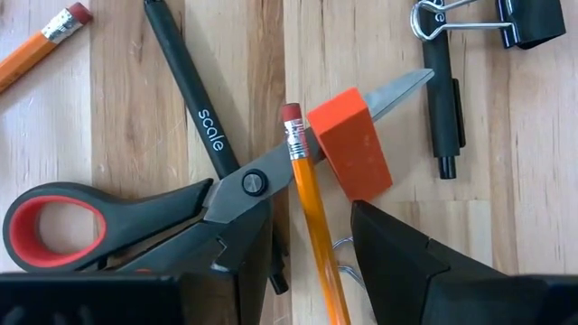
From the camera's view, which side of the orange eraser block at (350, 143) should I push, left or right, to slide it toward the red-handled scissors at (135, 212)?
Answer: right
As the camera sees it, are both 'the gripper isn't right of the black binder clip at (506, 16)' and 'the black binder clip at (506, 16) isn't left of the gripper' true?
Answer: yes
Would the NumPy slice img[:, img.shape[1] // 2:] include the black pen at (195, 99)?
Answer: no
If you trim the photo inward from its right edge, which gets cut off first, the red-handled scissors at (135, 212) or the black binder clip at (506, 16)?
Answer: the black binder clip
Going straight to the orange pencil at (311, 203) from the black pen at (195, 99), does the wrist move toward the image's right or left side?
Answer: right
